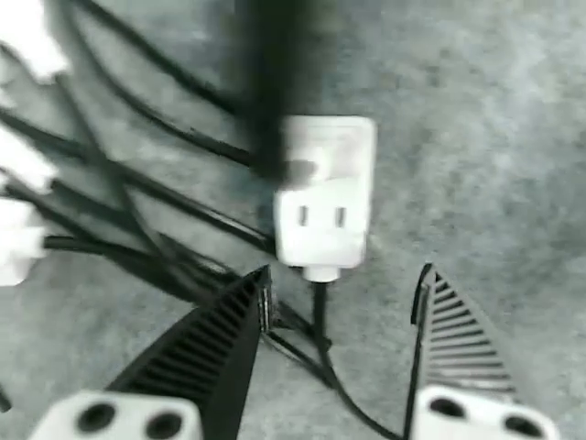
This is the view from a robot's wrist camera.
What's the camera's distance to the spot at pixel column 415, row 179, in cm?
14.6
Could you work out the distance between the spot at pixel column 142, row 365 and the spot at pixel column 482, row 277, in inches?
4.8
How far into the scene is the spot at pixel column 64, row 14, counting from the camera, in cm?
14.3
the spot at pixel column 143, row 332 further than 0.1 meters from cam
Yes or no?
yes
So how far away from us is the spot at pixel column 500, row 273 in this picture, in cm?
15.2
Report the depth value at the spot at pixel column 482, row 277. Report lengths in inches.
6.0
